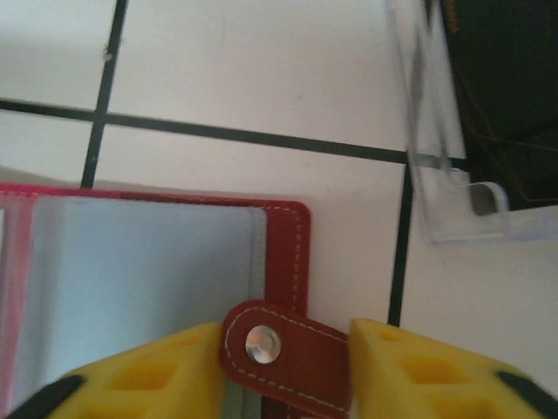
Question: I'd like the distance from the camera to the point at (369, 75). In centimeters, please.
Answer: Roughly 11.0 cm

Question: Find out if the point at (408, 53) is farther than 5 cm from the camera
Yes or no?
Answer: Yes

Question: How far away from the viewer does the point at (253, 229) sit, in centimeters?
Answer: Roughly 10.2 cm

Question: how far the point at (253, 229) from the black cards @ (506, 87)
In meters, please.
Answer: Roughly 0.081 m

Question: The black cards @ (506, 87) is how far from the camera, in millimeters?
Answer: Roughly 95 mm

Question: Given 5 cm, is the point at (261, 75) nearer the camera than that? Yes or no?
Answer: No

